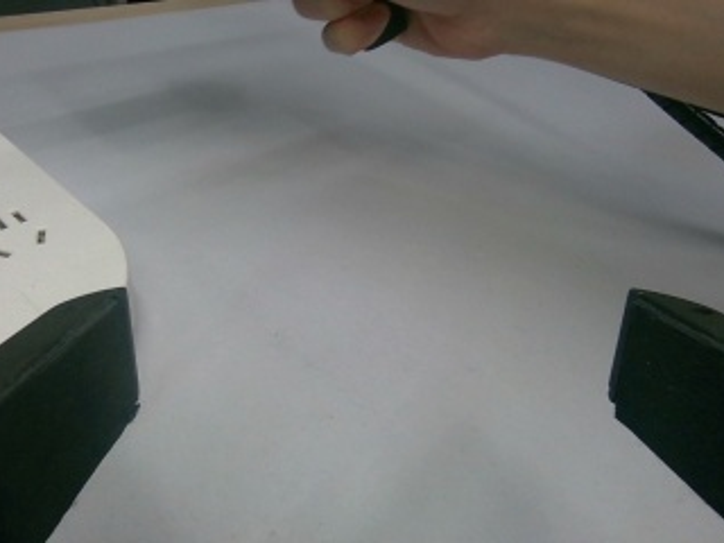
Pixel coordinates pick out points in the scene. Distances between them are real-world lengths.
distance from the point at (252, 424) to the point at (580, 347):
6 inches.
viewer distance to the point at (363, 417):
7 inches.
the point at (157, 207) camera distance:
9 inches.
the point at (252, 424) depth from viewpoint:
6 inches.
the point at (580, 347) distance from lens:
9 inches.
